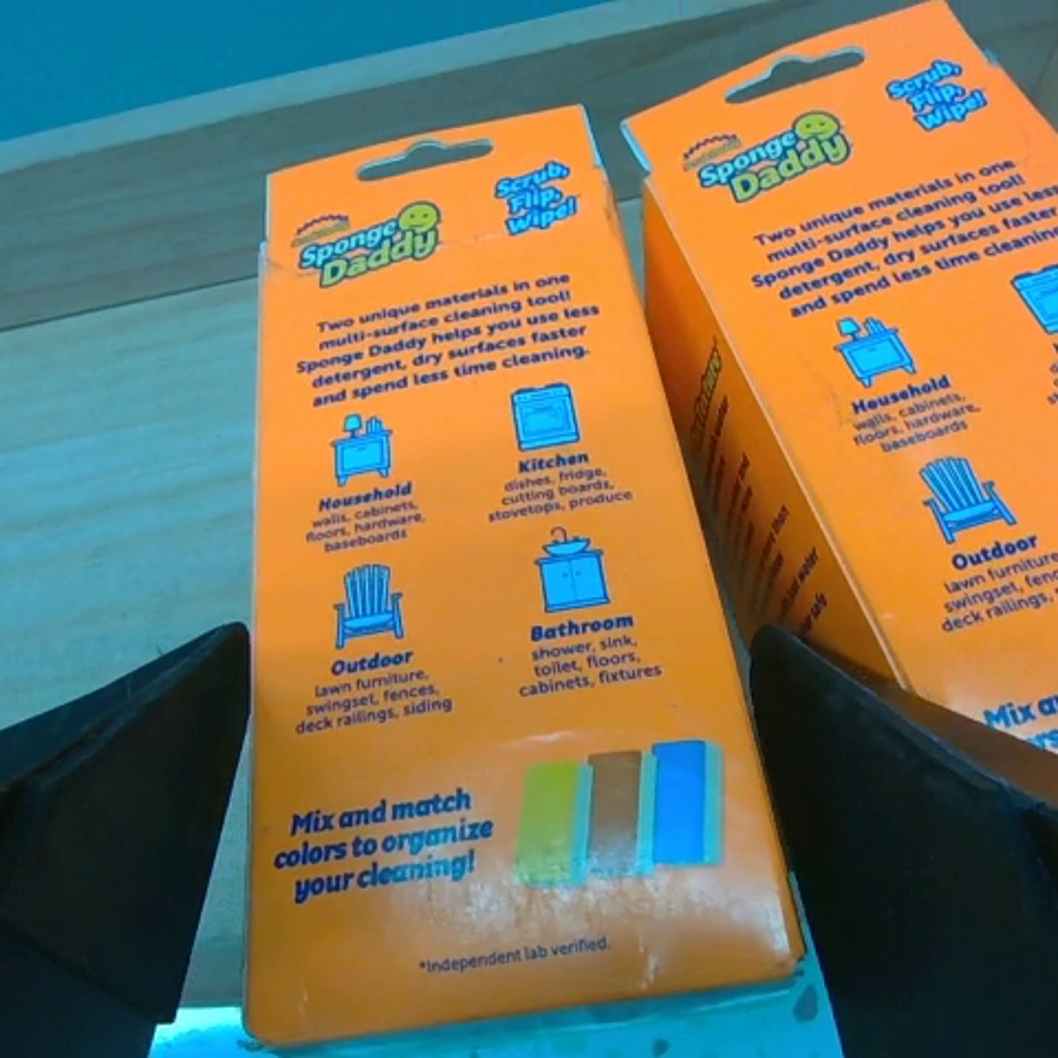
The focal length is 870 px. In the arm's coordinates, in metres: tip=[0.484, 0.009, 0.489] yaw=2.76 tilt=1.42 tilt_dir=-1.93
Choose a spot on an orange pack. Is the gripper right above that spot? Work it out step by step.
Orange pack: at (922, 336)
Going straight down, the gripper lands at: (498, 646)
Offset right in the image ~ 0.073 m
Offset up in the image ~ 0.036 m
Image right, in the arm's axes = (cos(yaw), sin(yaw)) = (cos(2.76), sin(2.76)) = (-0.928, 0.372)
Image up, in the arm's axes = (-sin(yaw), cos(yaw)) = (-0.372, -0.928)
Move = offset right * image right + offset up * image up = 0.073 * (-0.928, 0.372) + 0.036 * (-0.372, -0.928) = (-0.081, -0.006) m
Goal = tip + move = (0.484, 0.009) + (-0.081, -0.006) = (0.403, 0.003) m
Distance to move = sqrt((-0.081)**2 + (-0.006)**2) = 0.081 m
Lined up (within 0.02 m)? 0.081 >= 0.02, so no
